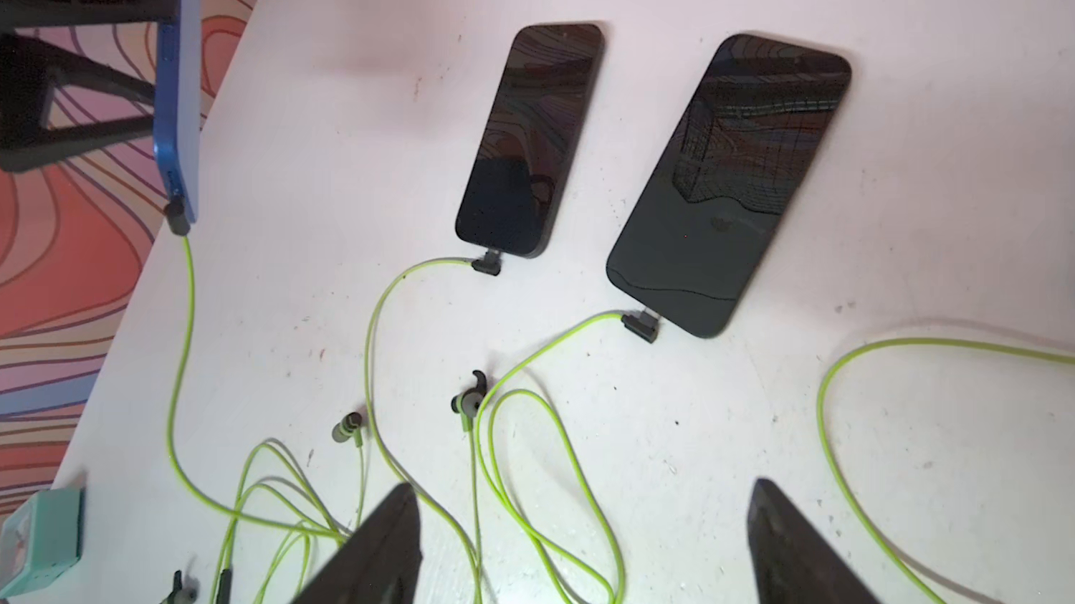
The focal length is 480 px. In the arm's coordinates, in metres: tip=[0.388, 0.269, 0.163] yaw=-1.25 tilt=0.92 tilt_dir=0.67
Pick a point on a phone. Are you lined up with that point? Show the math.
Phone: pixel (736, 157)
Where the gripper would land if lowered straight down: (720, 470)
Offset right in the image ~ 0.023 m
Offset up in the image ~ 0.141 m
Image right, in the arm's axes = (cos(yaw), sin(yaw)) = (cos(-1.25), sin(-1.25)) = (0.315, -0.949)
Image up, in the arm's axes = (-sin(yaw), cos(yaw)) = (0.949, 0.315)
Move = offset right * image right + offset up * image up = 0.023 * (0.315, -0.949) + 0.141 * (0.949, 0.315) = (0.141, 0.023) m
Goal = tip + move = (0.388, 0.269) + (0.141, 0.023) = (0.529, 0.292) m
Distance to move = sqrt(0.141**2 + 0.023**2) = 0.143 m
Lined up (within 0.02 m)? 0.143 >= 0.02, so no
